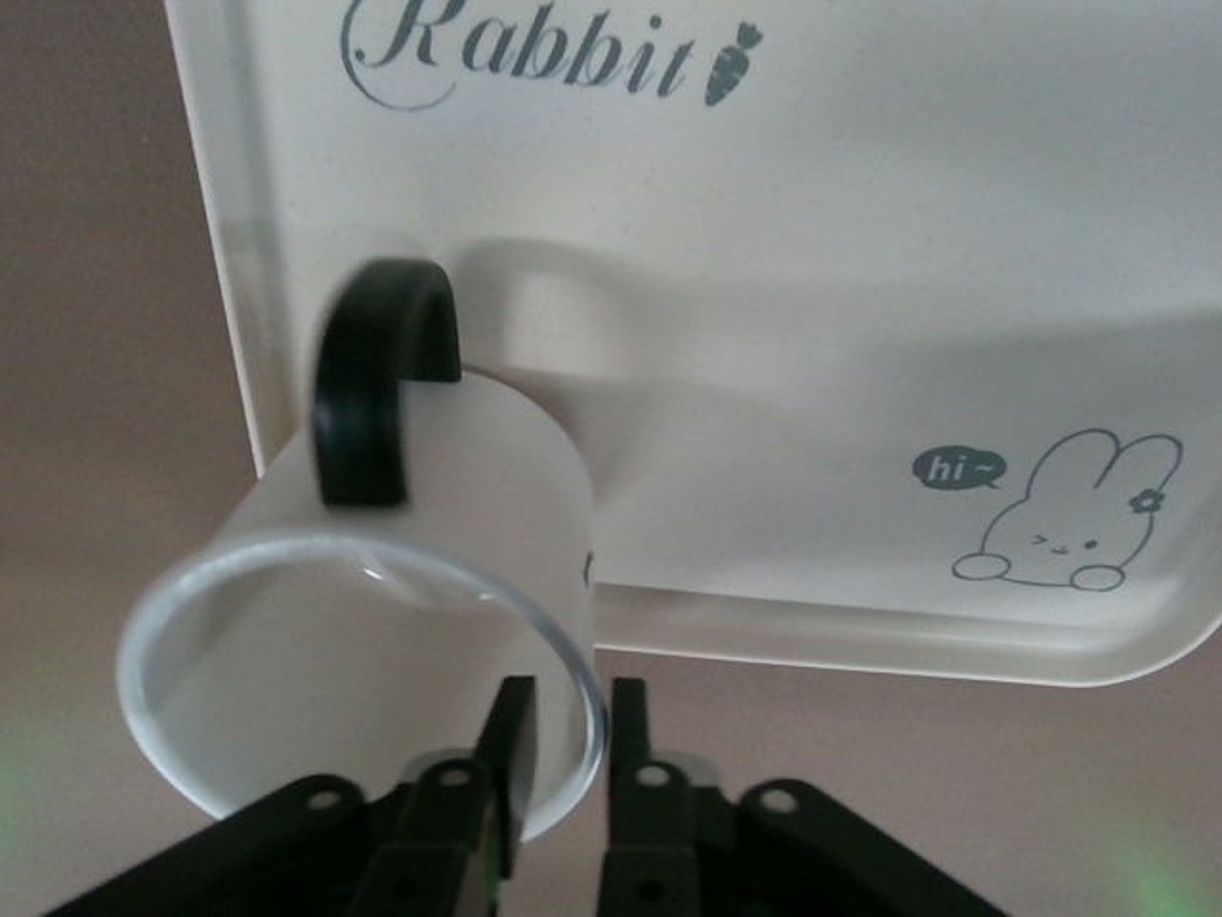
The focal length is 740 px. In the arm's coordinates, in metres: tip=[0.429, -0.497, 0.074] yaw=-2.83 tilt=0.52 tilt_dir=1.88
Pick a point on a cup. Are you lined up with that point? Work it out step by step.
Cup: pixel (394, 633)
Where the gripper would land: (570, 746)
Gap right in the picture: about -0.052 m
Gap up in the picture: about -0.011 m (as if seen from straight overhead; perspective puts the point's pixel above the landing spot)
Picture right, in the arm's axes = (cos(yaw), sin(yaw)) = (cos(-2.83), sin(-2.83)) = (-0.952, -0.307)
Picture up, in the arm's axes = (-sin(yaw), cos(yaw)) = (0.307, -0.952)
Move = gap right * picture right + gap up * picture up = -0.052 * (-0.952, -0.307) + (-0.011) * (0.307, -0.952) = (0.046, 0.026) m
Goal = tip + move = (0.429, -0.497) + (0.046, 0.026) = (0.475, -0.471) m
Distance to move = sqrt(0.046^2 + 0.026^2) = 0.053 m
Lined up (within 0.02 m)? 0.053 >= 0.02, so no
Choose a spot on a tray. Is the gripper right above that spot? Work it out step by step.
Tray: pixel (860, 289)
Where the gripper would land: (570, 746)
Gap right in the picture: about 0.072 m
Gap up in the picture: about 0.076 m
Picture right, in the arm's axes = (cos(yaw), sin(yaw)) = (cos(-2.83), sin(-2.83)) = (-0.952, -0.307)
Picture up, in the arm's axes = (-sin(yaw), cos(yaw)) = (0.307, -0.952)
Move = gap right * picture right + gap up * picture up = 0.072 * (-0.952, -0.307) + 0.076 * (0.307, -0.952) = (-0.045, -0.094) m
Goal = tip + move = (0.429, -0.497) + (-0.045, -0.094) = (0.384, -0.591) m
Distance to move = sqrt((-0.045)^2 + (-0.094)^2) = 0.104 m
Lined up (within 0.02 m)? 0.104 >= 0.02, so no
